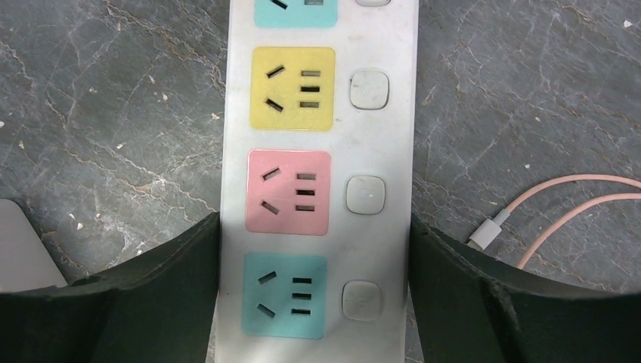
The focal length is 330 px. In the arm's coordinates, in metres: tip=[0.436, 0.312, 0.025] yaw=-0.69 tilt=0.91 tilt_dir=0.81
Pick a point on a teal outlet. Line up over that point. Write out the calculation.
Teal outlet: at (286, 277)
Spot straight below the gripper: (315, 219)
Gap right in the image ≈ -0.013 m
Gap up in the image ≈ -0.021 m
Image right, in the arm's axes = (cos(yaw), sin(yaw)) = (cos(-0.69), sin(-0.69)) = (0.771, -0.637)
Image up, in the arm's axes = (-sin(yaw), cos(yaw)) = (0.637, 0.771)
Move = gap right × image right + gap up × image up = -0.013 × (0.771, -0.637) + (-0.021) × (0.637, 0.771) = (-0.023, -0.008) m
Goal = tip + move = (0.436, 0.312) + (-0.023, -0.008) = (0.413, 0.304) m
Distance to move = √((-0.023)² + (-0.008)²) = 0.024 m
Lined up before the move (within 0.02 m)? 0.024 ≥ 0.02, so no
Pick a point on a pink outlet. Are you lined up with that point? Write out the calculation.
Pink outlet: at (288, 178)
Spot straight below the gripper: (315, 219)
Gap right in the image ≈ -0.012 m
Gap up in the image ≈ 0.018 m
Image right, in the arm's axes = (cos(yaw), sin(yaw)) = (cos(-0.69), sin(-0.69)) = (0.771, -0.637)
Image up, in the arm's axes = (-sin(yaw), cos(yaw)) = (0.637, 0.771)
Move = gap right × image right + gap up × image up = -0.012 × (0.771, -0.637) + 0.018 × (0.637, 0.771) = (0.002, 0.022) m
Goal = tip + move = (0.436, 0.312) + (0.002, 0.022) = (0.438, 0.334) m
Distance to move = √(0.002² + 0.022²) = 0.022 m
Lined up (within 0.02 m)? 0.022 ≥ 0.02, so no
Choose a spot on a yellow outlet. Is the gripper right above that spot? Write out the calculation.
Yellow outlet: at (292, 71)
Spot straight below the gripper: (315, 219)
Gap right in the image ≈ -0.010 m
Gap up in the image ≈ 0.061 m
Image right, in the arm's axes = (cos(yaw), sin(yaw)) = (cos(-0.69), sin(-0.69)) = (0.771, -0.637)
Image up, in the arm's axes = (-sin(yaw), cos(yaw)) = (0.637, 0.771)
Move = gap right × image right + gap up × image up = -0.010 × (0.771, -0.637) + 0.061 × (0.637, 0.771) = (0.031, 0.053) m
Goal = tip + move = (0.436, 0.312) + (0.031, 0.053) = (0.467, 0.365) m
Distance to move = √(0.031² + 0.053²) = 0.061 m
Lined up (within 0.02 m)? 0.061 ≥ 0.02, so no
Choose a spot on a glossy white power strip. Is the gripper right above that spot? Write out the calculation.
Glossy white power strip: at (366, 143)
Spot straight below the gripper: (315, 219)
Gap right in the image ≈ 0.019 m
Gap up in the image ≈ 0.032 m
Image right, in the arm's axes = (cos(yaw), sin(yaw)) = (cos(-0.69), sin(-0.69)) = (0.771, -0.637)
Image up, in the arm's axes = (-sin(yaw), cos(yaw)) = (0.637, 0.771)
Move = gap right × image right + gap up × image up = 0.019 × (0.771, -0.637) + 0.032 × (0.637, 0.771) = (0.035, 0.013) m
Goal = tip + move = (0.436, 0.312) + (0.035, 0.013) = (0.471, 0.325) m
Distance to move = √(0.035² + 0.013²) = 0.037 m
Lined up (within 0.02 m)? 0.037 ≥ 0.02, so no
